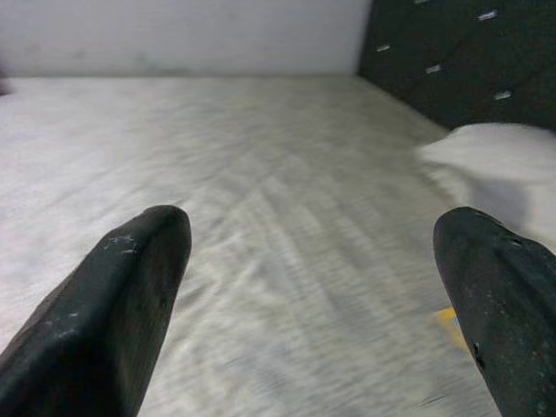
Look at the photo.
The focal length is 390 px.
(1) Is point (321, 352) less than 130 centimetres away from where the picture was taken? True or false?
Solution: true
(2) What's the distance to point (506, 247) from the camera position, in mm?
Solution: approx. 74 millimetres
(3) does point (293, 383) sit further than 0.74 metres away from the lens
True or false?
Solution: false
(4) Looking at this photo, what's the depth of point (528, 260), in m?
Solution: approx. 0.070 metres
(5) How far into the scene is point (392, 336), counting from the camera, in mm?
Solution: approx. 551 millimetres
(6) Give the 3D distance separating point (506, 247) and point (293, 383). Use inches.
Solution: approx. 18.0 inches
